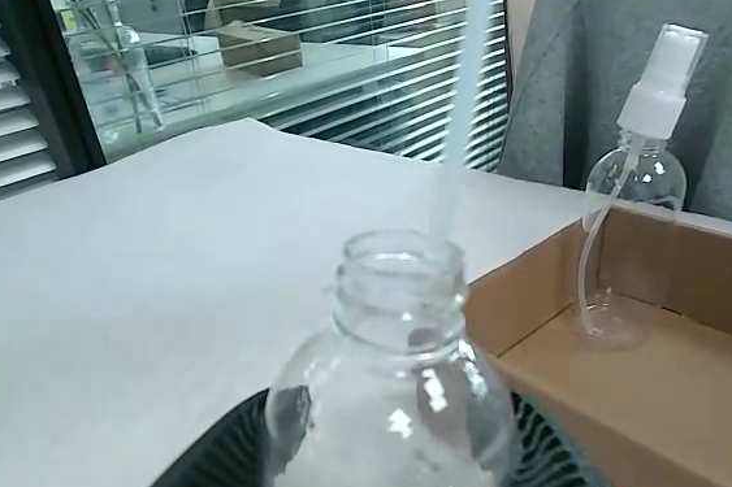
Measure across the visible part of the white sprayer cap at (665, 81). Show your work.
True span ≈ 1.9 cm
Edge pixels: (643, 71), (685, 90)
Apparent span = √((685 - 643)² + (90 - 71)²) = 46 px
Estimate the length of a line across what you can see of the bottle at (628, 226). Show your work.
True span ≈ 16.1 cm
Edge pixels: (607, 347), (665, 25)
Apparent span = √((665 - 607)² + (347 - 25)²) = 327 px
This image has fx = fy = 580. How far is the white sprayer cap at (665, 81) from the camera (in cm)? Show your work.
Distance from the camera = focal length × true span / apparent span = 580 × 1.9 / 46 = 24.0 cm
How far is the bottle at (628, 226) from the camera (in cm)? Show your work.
Distance from the camera = focal length × true span / apparent span = 580 × 16.1 / 327 = 28.6 cm
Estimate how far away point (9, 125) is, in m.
0.587
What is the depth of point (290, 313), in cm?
37.8
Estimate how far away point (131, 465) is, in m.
0.281
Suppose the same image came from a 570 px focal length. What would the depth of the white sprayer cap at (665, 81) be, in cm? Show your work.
Distance from the camera = focal length × true span / apparent span = 570 × 1.9 / 46 = 23.5 cm
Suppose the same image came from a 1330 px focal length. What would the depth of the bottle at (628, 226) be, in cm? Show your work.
Distance from the camera = focal length × true span / apparent span = 1330 × 16.1 / 327 = 65.5 cm
